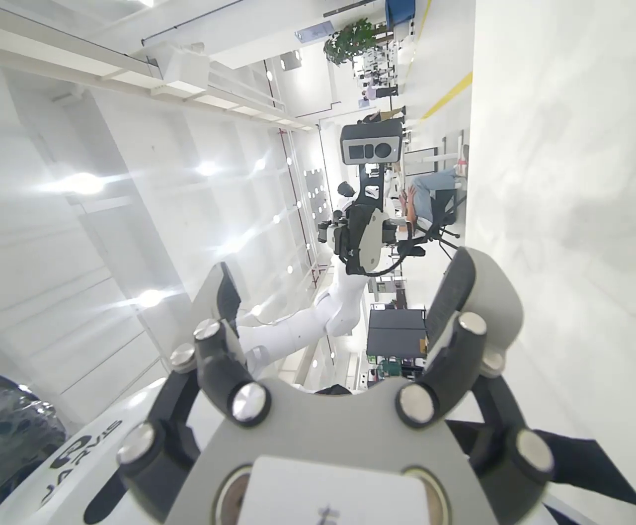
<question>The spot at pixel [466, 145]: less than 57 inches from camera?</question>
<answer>Nope.</answer>
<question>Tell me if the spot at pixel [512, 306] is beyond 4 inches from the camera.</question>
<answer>Nope.</answer>
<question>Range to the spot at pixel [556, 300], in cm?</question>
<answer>Around 23.6 centimeters.</answer>
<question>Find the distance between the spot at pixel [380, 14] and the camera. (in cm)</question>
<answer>Around 429.7 centimeters.</answer>
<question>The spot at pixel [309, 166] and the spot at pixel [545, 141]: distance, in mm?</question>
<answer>Around 7786 millimeters.</answer>
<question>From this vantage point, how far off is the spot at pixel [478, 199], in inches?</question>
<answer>Around 16.5 inches.</answer>
